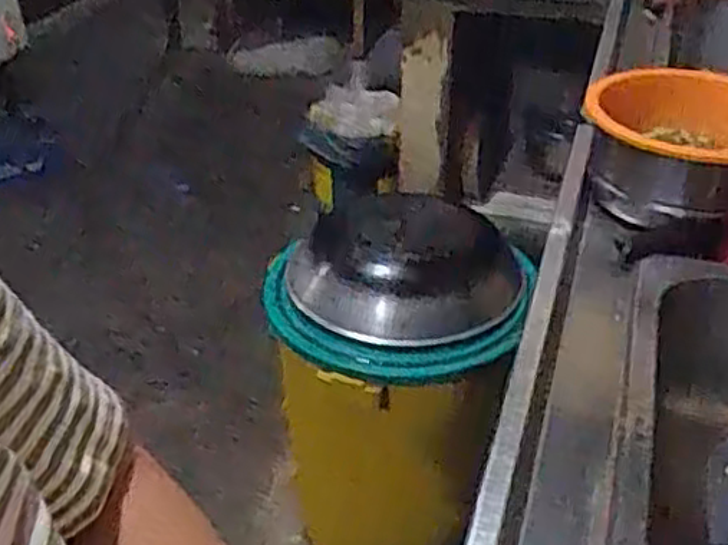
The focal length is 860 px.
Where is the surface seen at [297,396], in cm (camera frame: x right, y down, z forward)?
(-10.4, 19.7, 137.5)

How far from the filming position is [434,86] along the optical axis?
80.13 inches

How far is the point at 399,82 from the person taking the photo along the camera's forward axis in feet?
6.828

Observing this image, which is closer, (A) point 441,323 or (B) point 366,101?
(A) point 441,323

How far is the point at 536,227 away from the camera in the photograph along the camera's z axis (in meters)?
2.163

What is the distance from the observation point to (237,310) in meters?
2.138

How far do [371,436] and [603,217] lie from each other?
0.514 m

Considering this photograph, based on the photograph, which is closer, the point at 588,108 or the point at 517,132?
the point at 588,108

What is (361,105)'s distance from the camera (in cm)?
215.6

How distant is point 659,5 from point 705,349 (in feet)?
3.532

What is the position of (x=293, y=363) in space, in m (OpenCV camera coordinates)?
(-0.108, 0.140, 1.335)

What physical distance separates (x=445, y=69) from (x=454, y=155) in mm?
436

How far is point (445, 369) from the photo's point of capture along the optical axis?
1.197 m

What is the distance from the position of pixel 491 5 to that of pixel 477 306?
2.995 feet

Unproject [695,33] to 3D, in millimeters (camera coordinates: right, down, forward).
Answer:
(726, -524, 1857)

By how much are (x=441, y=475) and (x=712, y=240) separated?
21.45 inches

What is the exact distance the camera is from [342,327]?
4.056 feet

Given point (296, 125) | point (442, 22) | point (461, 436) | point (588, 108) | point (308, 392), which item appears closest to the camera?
point (588, 108)

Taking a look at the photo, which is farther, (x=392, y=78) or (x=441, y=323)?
(x=392, y=78)

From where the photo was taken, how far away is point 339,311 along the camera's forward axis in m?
1.248

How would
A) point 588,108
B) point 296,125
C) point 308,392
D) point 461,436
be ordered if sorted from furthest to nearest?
1. point 296,125
2. point 308,392
3. point 461,436
4. point 588,108

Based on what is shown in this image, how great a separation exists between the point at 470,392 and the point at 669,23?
1098 millimetres

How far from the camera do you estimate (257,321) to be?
2.100 meters
